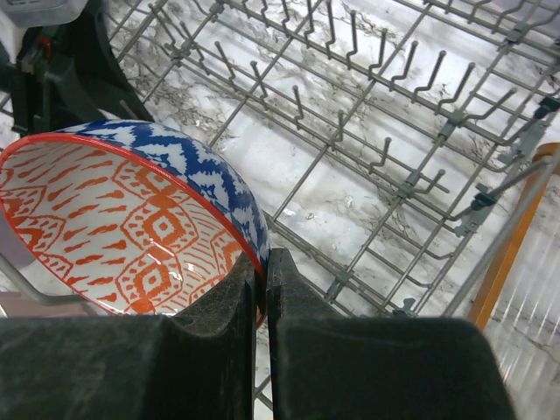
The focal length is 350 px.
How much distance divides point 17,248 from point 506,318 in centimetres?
52.9

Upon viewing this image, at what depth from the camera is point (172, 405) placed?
0.035m

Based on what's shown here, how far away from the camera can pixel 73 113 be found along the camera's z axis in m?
0.258

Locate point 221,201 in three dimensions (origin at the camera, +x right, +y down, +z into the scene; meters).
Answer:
(-0.019, -0.003, 0.111)

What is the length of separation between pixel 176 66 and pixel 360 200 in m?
0.297

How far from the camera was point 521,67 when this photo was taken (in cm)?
36.3

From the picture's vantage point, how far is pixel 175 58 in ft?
1.480

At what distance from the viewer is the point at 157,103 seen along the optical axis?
0.446 metres

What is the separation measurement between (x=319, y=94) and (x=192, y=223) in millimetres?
282

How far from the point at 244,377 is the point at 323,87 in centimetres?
38.5

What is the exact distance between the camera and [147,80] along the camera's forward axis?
0.456m

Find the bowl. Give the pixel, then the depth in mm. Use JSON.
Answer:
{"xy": [131, 227], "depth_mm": 180}

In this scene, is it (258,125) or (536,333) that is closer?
(536,333)

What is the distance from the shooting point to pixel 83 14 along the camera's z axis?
25.1 cm

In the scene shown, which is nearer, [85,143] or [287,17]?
[85,143]

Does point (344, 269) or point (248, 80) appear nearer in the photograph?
point (344, 269)

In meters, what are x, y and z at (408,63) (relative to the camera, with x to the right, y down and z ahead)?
(0.121, -0.142, 0.327)

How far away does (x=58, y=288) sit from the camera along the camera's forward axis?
1.371 ft
